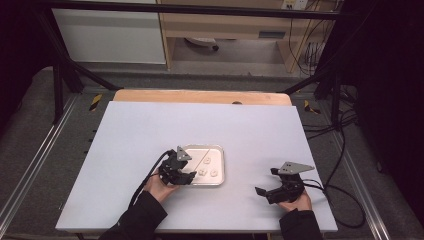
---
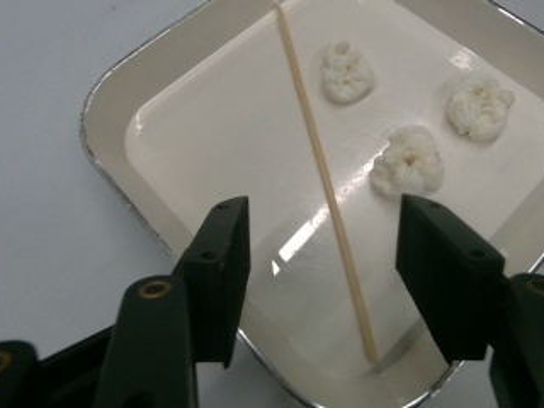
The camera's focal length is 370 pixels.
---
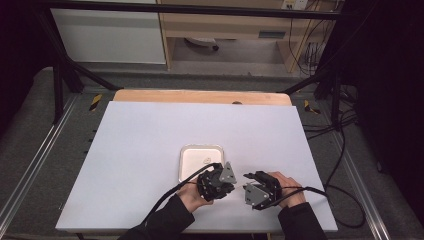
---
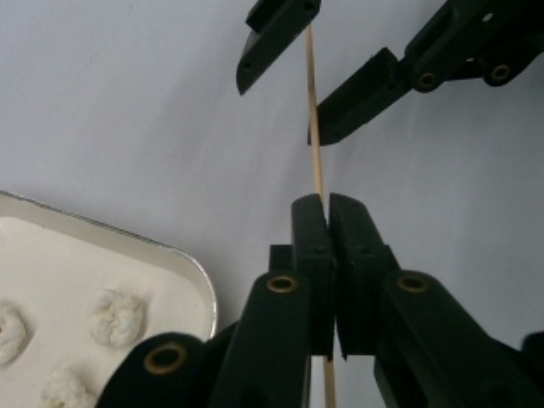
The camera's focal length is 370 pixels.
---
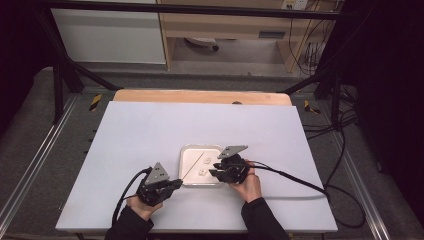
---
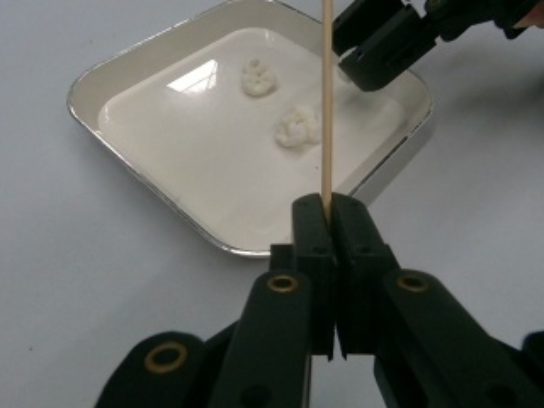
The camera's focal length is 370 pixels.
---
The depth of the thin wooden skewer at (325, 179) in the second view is 13 cm.
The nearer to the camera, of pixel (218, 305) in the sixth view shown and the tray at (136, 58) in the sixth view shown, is pixel (218, 305) in the sixth view shown.
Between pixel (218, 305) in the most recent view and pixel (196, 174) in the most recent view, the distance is 7 cm.
